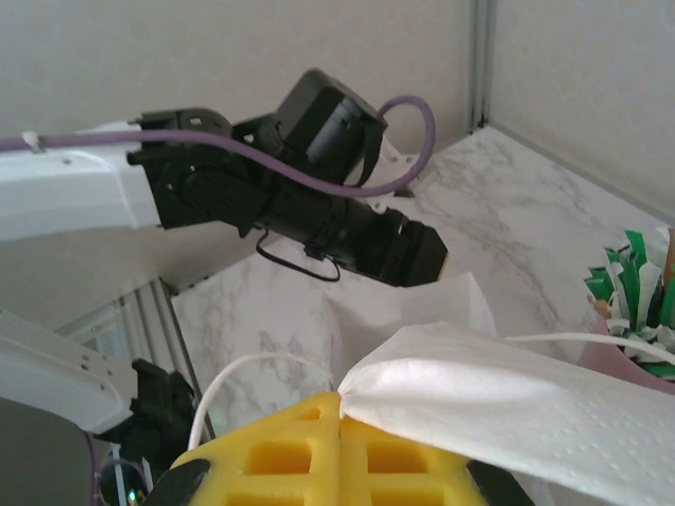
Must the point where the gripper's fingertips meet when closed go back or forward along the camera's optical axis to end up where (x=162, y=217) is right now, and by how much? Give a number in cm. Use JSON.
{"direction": "forward", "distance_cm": 18.7}

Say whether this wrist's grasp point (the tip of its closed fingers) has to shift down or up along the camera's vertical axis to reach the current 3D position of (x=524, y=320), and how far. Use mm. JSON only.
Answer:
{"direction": "down", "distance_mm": 52}

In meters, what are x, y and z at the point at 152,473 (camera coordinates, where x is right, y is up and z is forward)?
(-0.237, -0.279, 0.527)

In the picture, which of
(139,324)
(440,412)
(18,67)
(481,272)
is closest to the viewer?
(440,412)

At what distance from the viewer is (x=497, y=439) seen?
0.205ft

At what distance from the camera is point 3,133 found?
50.6cm

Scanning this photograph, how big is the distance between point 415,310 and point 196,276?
0.557 meters

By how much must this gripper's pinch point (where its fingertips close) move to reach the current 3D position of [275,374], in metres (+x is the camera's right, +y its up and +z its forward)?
(-0.088, -0.132, 0.494)

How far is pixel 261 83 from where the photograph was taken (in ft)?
2.071

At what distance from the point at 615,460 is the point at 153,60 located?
62.6 centimetres

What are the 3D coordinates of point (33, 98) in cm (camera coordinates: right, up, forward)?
(-36.9, 19.1, 49.9)

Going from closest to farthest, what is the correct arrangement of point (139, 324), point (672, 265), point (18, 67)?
point (672, 265)
point (18, 67)
point (139, 324)

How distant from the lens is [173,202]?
27.5 centimetres

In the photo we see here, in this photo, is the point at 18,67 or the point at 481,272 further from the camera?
the point at 481,272

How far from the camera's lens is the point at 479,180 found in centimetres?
75.0

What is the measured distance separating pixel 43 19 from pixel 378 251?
18.01 inches

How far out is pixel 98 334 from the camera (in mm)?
703

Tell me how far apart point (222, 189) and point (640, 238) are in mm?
340

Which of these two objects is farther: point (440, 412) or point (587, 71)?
point (587, 71)

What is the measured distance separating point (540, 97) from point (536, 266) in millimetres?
330

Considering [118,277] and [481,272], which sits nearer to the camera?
[481,272]

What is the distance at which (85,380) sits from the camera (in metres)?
0.386

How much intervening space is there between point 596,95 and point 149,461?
807 millimetres

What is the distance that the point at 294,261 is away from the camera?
718 mm

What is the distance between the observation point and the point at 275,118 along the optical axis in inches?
11.95

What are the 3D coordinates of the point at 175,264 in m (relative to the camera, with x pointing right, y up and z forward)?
(-0.297, -0.014, 0.760)

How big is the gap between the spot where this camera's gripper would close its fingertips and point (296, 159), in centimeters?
22.9
